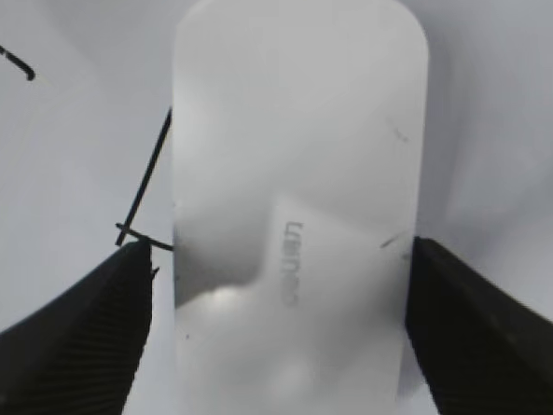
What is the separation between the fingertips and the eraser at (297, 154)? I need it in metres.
The gap between the jaw tips and the eraser is about 0.033 m.

